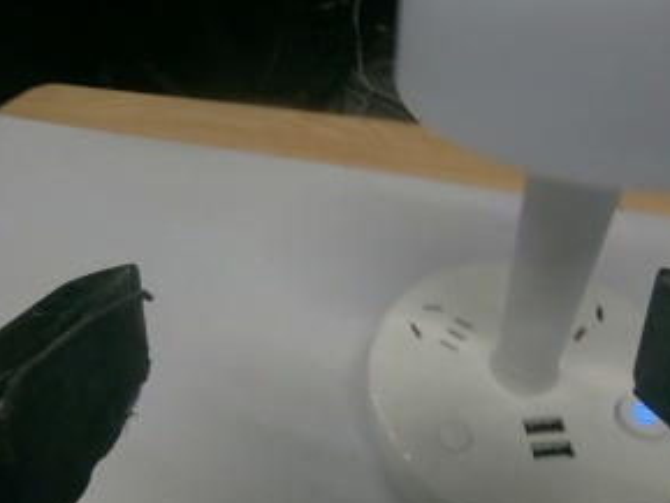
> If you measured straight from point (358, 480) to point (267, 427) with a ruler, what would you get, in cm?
4.4
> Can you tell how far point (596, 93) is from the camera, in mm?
79
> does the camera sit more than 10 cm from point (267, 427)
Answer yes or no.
yes
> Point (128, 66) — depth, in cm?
134.3
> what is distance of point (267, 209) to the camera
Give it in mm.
317
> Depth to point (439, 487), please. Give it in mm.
160
